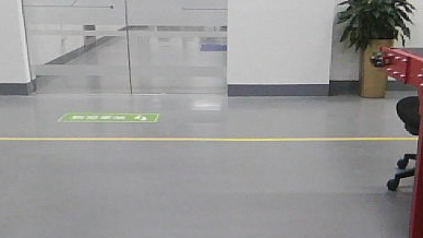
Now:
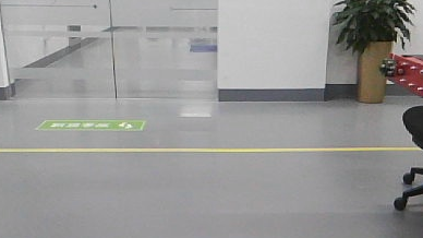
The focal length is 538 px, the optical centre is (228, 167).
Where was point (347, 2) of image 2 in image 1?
[350, 2]
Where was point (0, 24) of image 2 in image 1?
[23, 24]
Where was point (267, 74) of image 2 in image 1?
[274, 71]
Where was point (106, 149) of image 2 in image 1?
[123, 138]
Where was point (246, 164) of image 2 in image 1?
[253, 151]
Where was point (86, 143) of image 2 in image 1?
[105, 133]
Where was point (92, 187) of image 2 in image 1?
[112, 170]
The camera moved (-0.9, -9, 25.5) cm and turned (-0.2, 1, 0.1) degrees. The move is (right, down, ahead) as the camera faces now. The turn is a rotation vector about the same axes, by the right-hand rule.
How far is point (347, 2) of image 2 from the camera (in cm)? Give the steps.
In image 1: (350, 2)
Lens distortion: small
With the camera's turn undone = (350, 2) rotated by (0.2, -1, -0.1) degrees = (340, 0)
Shift in x = 340 - 347 = -7 px, too small to triangulate
Estimated depth: about 448.2 cm
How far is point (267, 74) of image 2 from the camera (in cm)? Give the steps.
In image 1: (274, 71)
Lens distortion: small
With the camera's turn undone = (274, 71) rotated by (0.2, -1, -0.1) degrees = (264, 69)
Shift in y = 69 - 74 = -5 px, too small to triangulate
Estimated depth: about 465.4 cm
